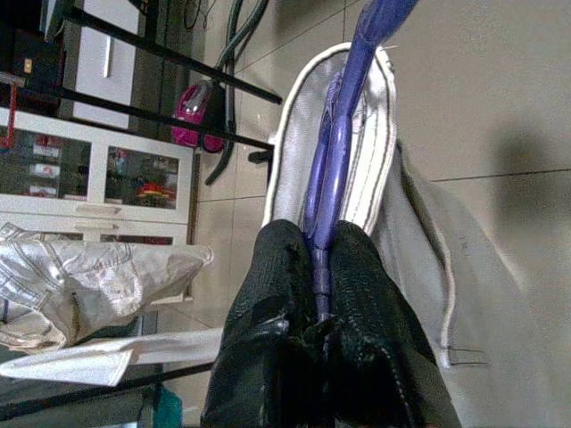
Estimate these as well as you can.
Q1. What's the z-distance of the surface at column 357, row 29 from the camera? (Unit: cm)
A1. Looks like 8.0 cm.

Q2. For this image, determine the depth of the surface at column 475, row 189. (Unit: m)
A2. Around 0.703 m.

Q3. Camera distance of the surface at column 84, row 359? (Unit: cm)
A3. 66.1 cm, roughly.

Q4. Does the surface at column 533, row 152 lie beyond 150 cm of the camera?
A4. nope

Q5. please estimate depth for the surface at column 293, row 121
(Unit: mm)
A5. Estimated at 130 mm.

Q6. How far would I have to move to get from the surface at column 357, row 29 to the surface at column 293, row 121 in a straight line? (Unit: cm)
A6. My estimate is 5.3 cm.

